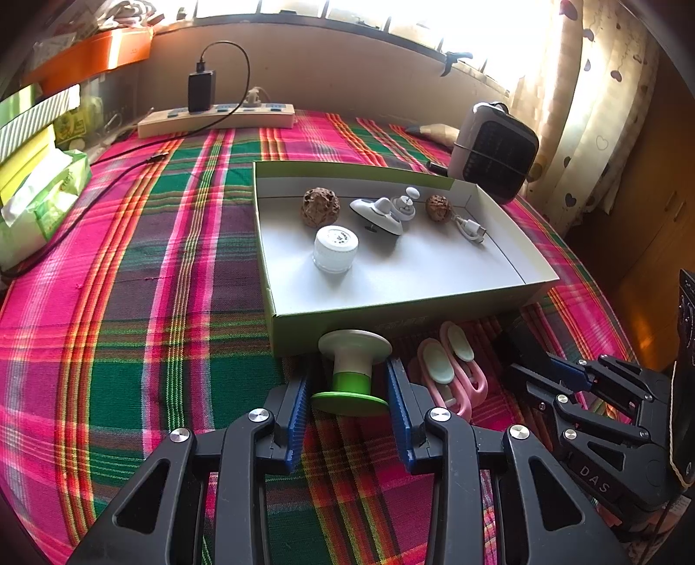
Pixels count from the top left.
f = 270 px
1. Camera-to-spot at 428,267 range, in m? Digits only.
0.197
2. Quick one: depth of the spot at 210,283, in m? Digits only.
0.145
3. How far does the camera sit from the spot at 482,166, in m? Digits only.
0.290
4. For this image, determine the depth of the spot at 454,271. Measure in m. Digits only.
0.203
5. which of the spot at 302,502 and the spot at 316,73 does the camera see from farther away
spot at 316,73
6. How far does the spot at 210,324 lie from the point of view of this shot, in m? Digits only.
0.129
